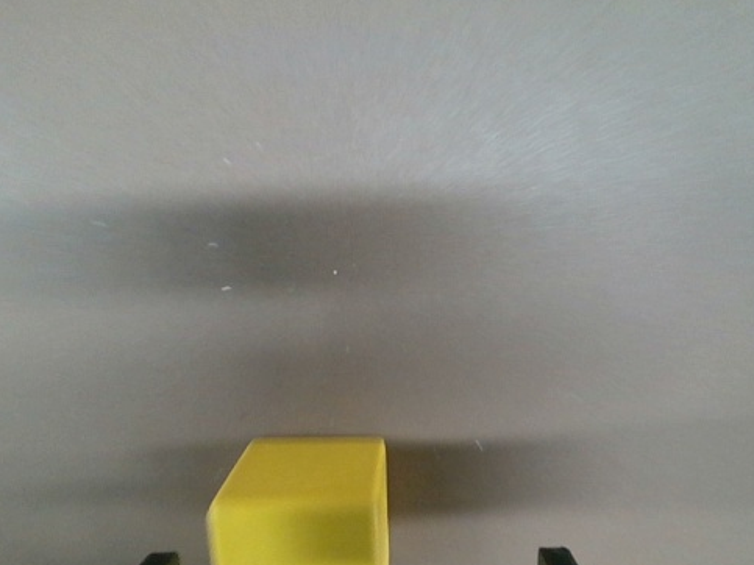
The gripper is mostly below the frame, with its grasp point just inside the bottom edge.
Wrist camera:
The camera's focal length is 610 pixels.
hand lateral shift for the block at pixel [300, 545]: 1.9 cm left
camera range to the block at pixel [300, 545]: 18.1 cm
